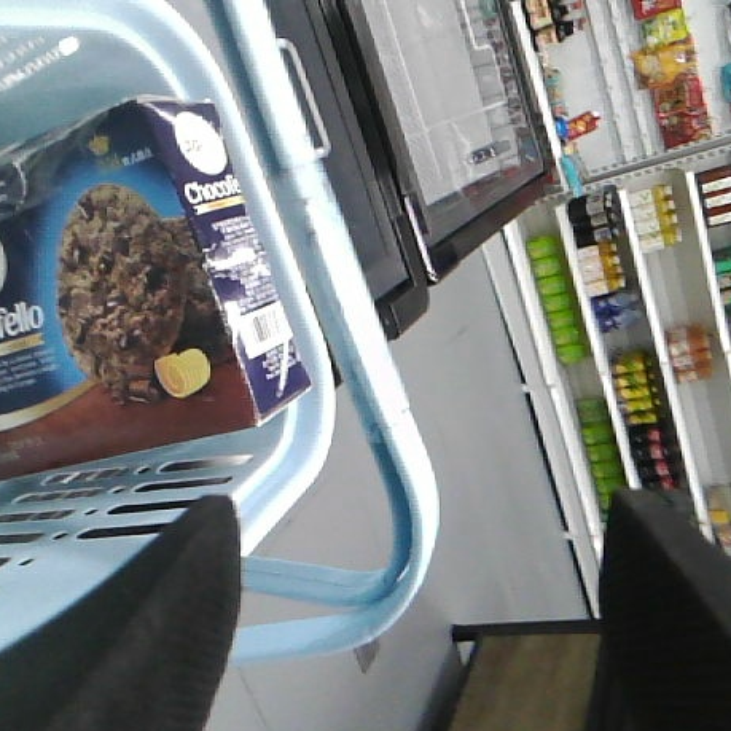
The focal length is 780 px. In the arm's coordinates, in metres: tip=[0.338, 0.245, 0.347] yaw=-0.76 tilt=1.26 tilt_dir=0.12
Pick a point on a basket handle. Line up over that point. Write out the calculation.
Basket handle: pixel (375, 596)
Spot straight below the gripper: left of the image
Error right in the image: about 0.072 m
Error up in the image: about 0.005 m
Image right, in the arm's axes = (cos(yaw), sin(yaw)) = (cos(-0.76), sin(-0.76)) = (0.725, -0.689)
Image up, in the arm's axes = (-sin(yaw), cos(yaw)) = (0.689, 0.725)
Move = error right * image right + error up * image up = 0.072 * (0.725, -0.689) + 0.005 * (0.689, 0.725) = (0.056, -0.046) m
Goal = tip + move = (0.338, 0.245) + (0.056, -0.046) = (0.394, 0.199) m
Distance to move = sqrt(0.056^2 + (-0.046)^2) = 0.072 m
Lined up before the move (within 0.02 m)? 0.072 >= 0.02, so no
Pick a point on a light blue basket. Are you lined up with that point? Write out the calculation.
Light blue basket: pixel (24, 545)
Spot straight below the gripper: left of the image
Error right in the image: about 0.097 m
Error up in the image: about 0.036 m
Image right, in the arm's axes = (cos(yaw), sin(yaw)) = (cos(-0.76), sin(-0.76)) = (0.725, -0.689)
Image up, in the arm's axes = (-sin(yaw), cos(yaw)) = (0.689, 0.725)
Move = error right * image right + error up * image up = 0.097 * (0.725, -0.689) + 0.036 * (0.689, 0.725) = (0.095, -0.041) m
Goal = tip + move = (0.338, 0.245) + (0.095, -0.041) = (0.433, 0.204) m
Distance to move = sqrt(0.095^2 + (-0.041)^2) = 0.103 m
Lined up (within 0.02 m)? 0.103 >= 0.02, so no
